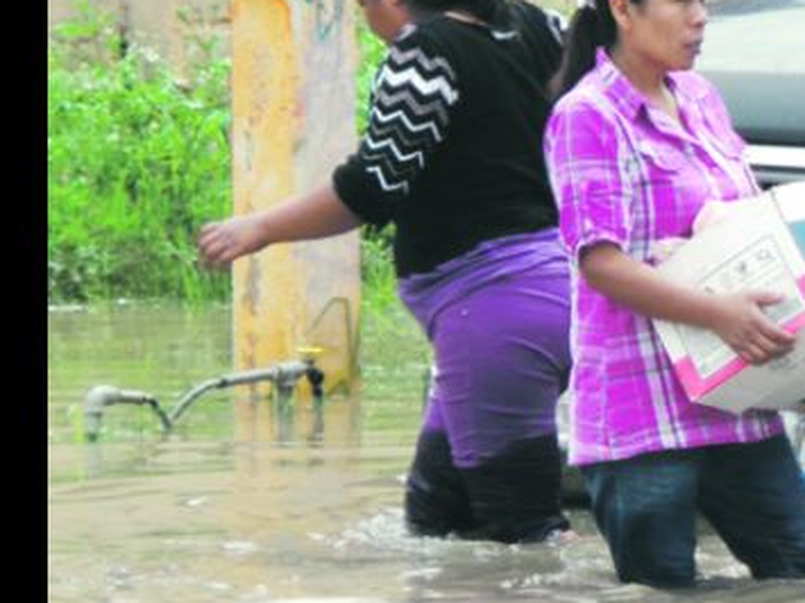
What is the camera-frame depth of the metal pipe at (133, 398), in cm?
1826.6
